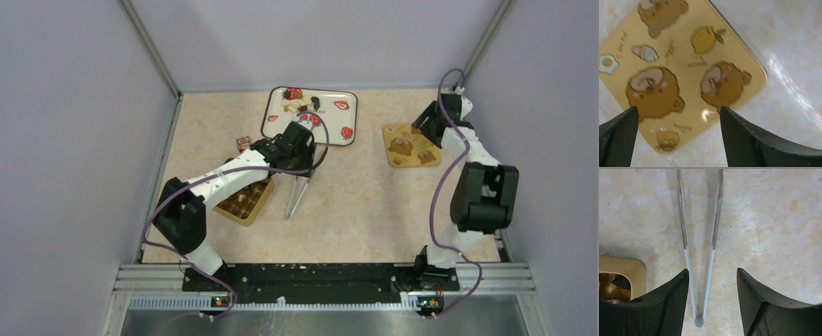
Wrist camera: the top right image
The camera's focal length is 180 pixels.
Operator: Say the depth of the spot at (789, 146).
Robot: 7.8 cm.
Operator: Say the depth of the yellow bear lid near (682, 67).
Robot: 22.9 cm.
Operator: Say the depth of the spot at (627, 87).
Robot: 24.1 cm.
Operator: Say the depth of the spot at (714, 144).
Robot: 24.8 cm.
